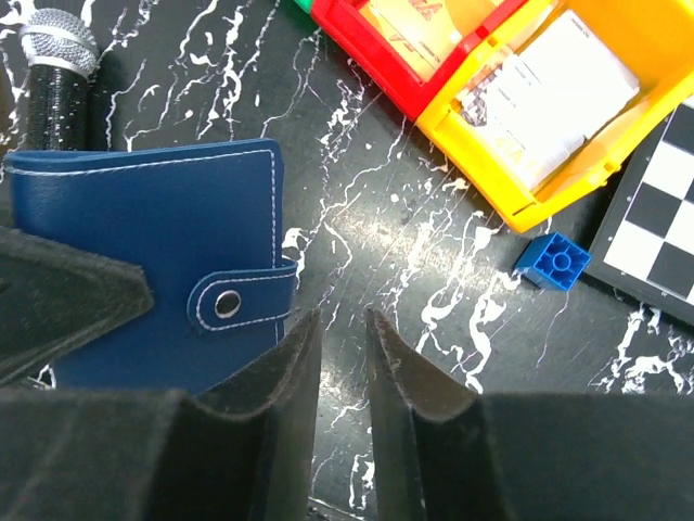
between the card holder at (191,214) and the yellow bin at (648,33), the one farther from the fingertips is the yellow bin.
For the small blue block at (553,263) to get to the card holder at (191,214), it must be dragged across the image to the left.
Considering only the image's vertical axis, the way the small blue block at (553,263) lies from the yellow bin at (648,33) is down.
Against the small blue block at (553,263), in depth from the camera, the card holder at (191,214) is closer.
